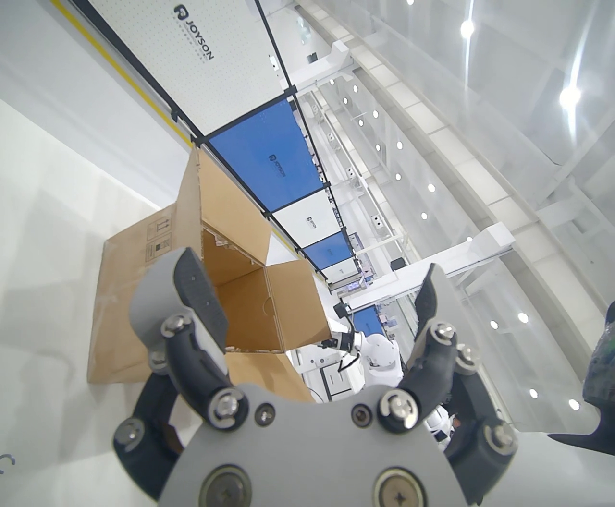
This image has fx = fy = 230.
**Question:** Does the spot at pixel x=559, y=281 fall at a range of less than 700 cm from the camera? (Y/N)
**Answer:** Y

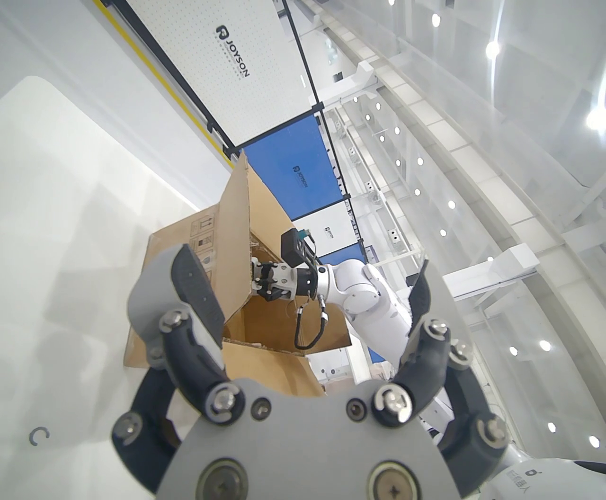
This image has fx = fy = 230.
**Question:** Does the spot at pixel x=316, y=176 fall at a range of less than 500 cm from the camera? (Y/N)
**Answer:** Y

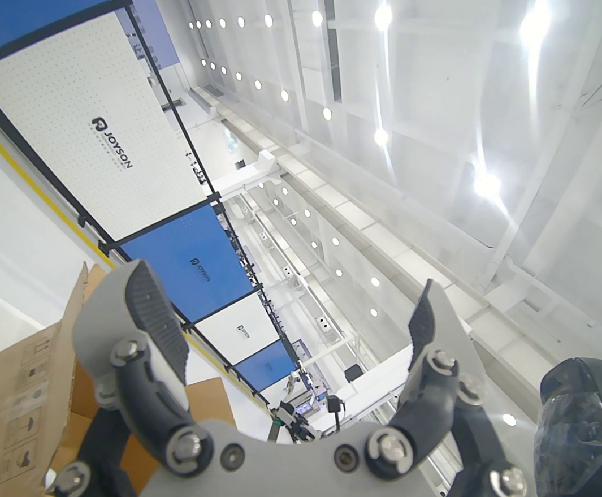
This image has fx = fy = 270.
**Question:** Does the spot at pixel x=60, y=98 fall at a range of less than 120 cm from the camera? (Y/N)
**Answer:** N

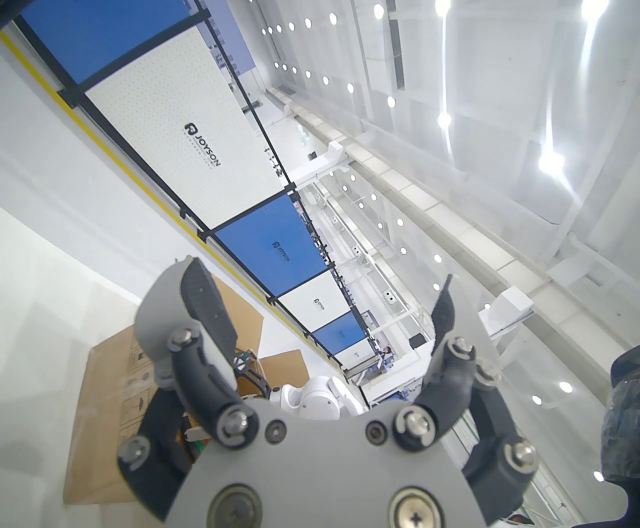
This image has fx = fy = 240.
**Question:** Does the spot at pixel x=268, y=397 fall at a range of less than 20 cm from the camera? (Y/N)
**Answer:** N

